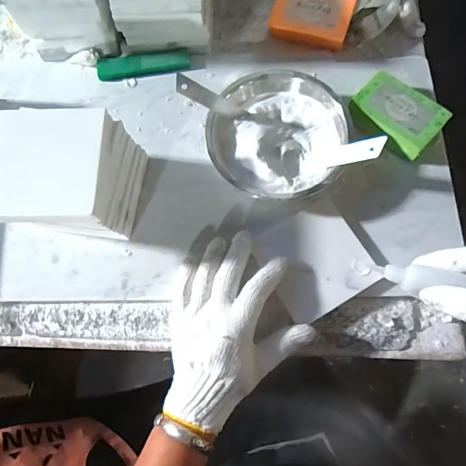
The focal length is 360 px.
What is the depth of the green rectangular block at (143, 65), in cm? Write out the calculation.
Endpoints: (97, 72), (189, 59)
Physical size ≈ 11.6 cm
Size in the image = √((189 − 97)² + (72 − 59)²) = 93 px
Distance = focal length × physical size ÷ size in the image = 360 × 11.6 ÷ 93 = 44.9 cm
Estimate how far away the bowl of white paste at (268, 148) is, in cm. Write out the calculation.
Endpoints: (205, 132), (354, 132)
Physical size ≈ 16.3 cm
Size in the image = 354 − 205 = 149 px
Distance = focal length × physical size ÷ size in the image = 360 × 16.3 ÷ 149 = 39.4 cm
